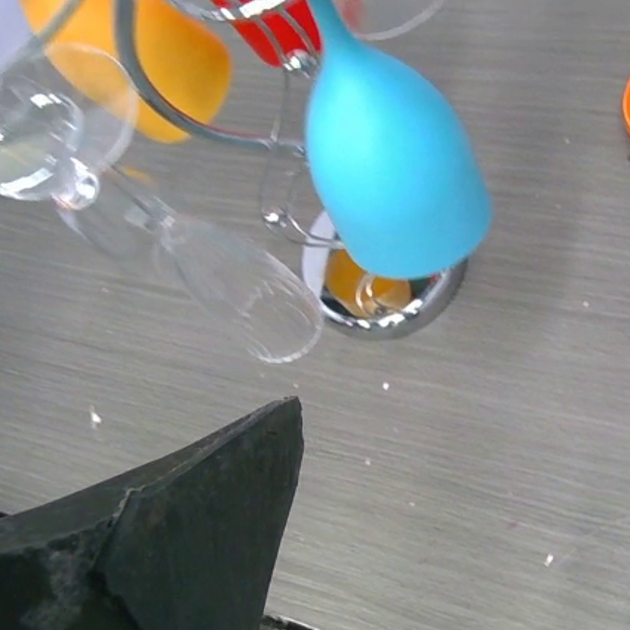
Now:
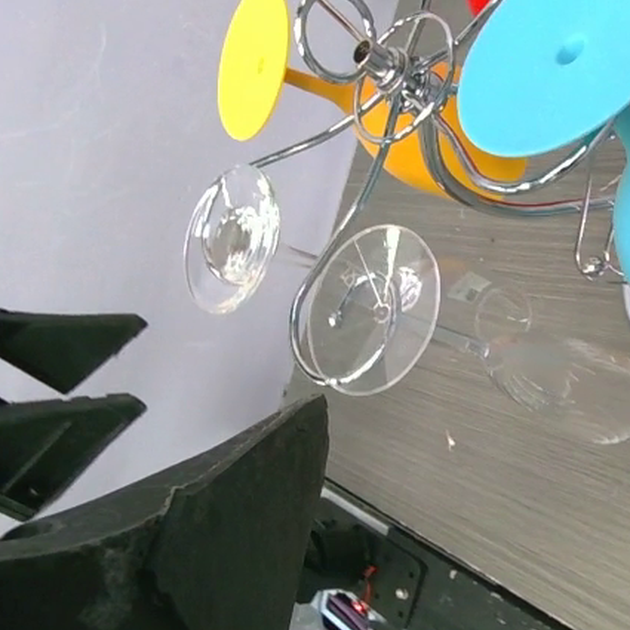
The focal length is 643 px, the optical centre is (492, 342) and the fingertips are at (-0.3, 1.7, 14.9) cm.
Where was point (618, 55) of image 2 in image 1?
out of view
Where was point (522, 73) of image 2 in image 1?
out of view
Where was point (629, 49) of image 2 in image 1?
out of view
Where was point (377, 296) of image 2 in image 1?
[57, 115]
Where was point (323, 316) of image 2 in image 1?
out of view
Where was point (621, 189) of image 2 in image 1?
[316, 87]
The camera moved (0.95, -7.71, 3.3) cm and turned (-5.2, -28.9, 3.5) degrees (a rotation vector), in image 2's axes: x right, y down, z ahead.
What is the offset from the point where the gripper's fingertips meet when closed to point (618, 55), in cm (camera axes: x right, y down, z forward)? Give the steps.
Match in image 1: out of view, so can't triangulate
Depth ~ 16.5 cm
Right of the camera = (x - centre x) * depth / focal length = (618 - 492) * 16.5 / 643 = 3.2 cm
Down from the camera = (y - centre y) * depth / focal length = (55 - 342) * 16.5 / 643 = -7.4 cm
Offset = (right, down, depth) - fingertips = (3.2, -7.4, 16.5) - (-0.3, 1.7, 14.9) = (3.5, -9.1, 1.6) cm
Would closing now pinch that exact spot? no
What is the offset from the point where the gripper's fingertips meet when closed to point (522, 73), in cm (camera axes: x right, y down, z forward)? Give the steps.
Match in image 1: out of view, so can't triangulate
Depth ~ 18.3 cm
Right of the camera = (x - centre x) * depth / focal length = (522 - 492) * 18.3 / 643 = 0.9 cm
Down from the camera = (y - centre y) * depth / focal length = (73 - 342) * 18.3 / 643 = -7.7 cm
Offset = (right, down, depth) - fingertips = (0.9, -7.7, 18.3) - (-0.3, 1.7, 14.9) = (1.2, -9.4, 3.4) cm
Would closing now pinch that exact spot? no
